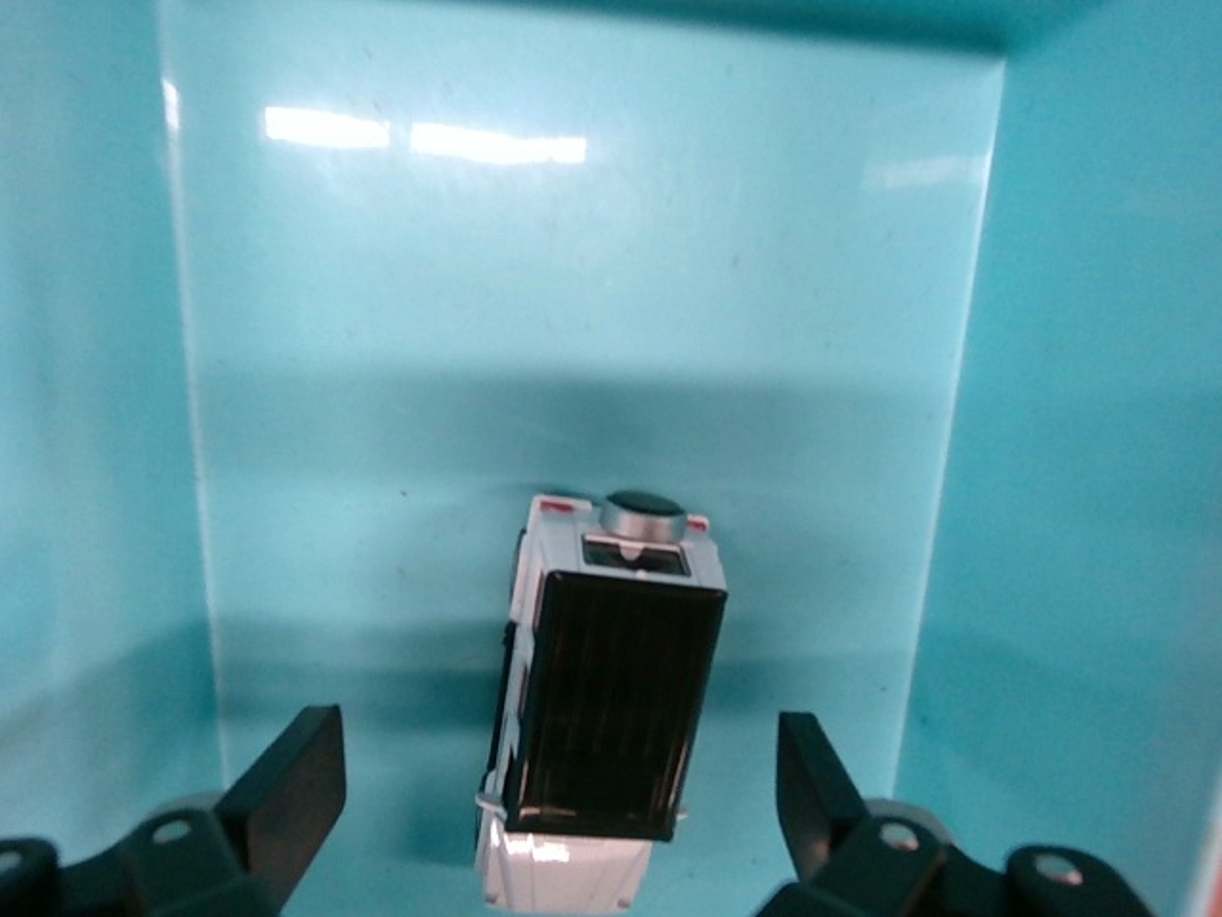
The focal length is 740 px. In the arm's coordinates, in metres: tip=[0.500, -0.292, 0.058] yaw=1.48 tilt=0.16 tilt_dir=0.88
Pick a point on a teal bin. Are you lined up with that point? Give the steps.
Teal bin: pixel (846, 276)
Where the gripper would land: (563, 705)
Gap right in the image ≈ 0.088 m
Gap up in the image ≈ 0.099 m
Image right, in the arm's axes = (cos(yaw), sin(yaw)) = (cos(1.48), sin(1.48)) = (0.091, 0.996)
Image up, in the arm's axes = (-sin(yaw), cos(yaw)) = (-0.996, 0.091)
Move = gap right · image right + gap up · image up = 0.088 · (0.091, 0.996) + 0.099 · (-0.996, 0.091) = (-0.091, 0.097) m
New position = tip + move = (0.500, -0.292) + (-0.091, 0.097) = (0.409, -0.195) m
Distance to move = √((-0.091)² + 0.097²) = 0.133 m
Lined up (within 0.02 m)? 0.133 ≥ 0.02, so no
